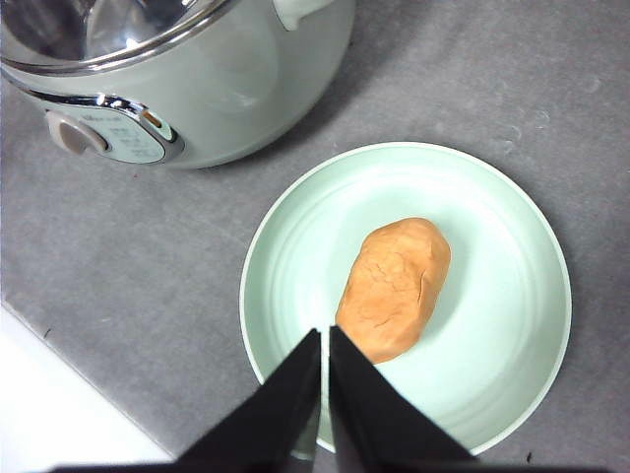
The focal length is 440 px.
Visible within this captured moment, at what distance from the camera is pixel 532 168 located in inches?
11.98

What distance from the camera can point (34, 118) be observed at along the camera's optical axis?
42.3 cm

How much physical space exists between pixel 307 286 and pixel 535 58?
234 millimetres

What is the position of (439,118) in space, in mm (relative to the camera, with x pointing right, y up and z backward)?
(86, 86, -330)

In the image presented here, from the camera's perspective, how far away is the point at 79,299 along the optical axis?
354mm

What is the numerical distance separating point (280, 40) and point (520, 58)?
0.184m

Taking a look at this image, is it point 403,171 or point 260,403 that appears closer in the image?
point 260,403

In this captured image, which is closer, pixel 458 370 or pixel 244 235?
pixel 458 370

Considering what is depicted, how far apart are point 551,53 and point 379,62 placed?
0.411 feet

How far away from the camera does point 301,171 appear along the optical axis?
13.55 inches

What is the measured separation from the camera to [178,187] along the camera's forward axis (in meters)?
0.365

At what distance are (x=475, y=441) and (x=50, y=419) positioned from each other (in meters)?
0.298

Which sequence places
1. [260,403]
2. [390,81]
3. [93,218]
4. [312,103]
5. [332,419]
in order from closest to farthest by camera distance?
[260,403], [332,419], [312,103], [390,81], [93,218]

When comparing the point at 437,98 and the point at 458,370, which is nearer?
the point at 458,370

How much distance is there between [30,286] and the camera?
1.208 feet

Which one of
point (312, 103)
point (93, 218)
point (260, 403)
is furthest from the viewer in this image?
point (93, 218)

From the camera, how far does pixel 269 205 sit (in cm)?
34.2

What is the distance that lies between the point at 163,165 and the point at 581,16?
12.79 inches

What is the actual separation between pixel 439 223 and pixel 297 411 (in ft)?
0.787

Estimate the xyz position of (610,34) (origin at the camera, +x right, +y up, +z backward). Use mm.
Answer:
(206, 144, -319)

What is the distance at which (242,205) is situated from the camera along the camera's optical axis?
0.347m

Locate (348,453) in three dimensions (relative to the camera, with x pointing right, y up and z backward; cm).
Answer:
(0.5, -4.2, -8.7)

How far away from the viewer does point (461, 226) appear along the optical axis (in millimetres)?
298
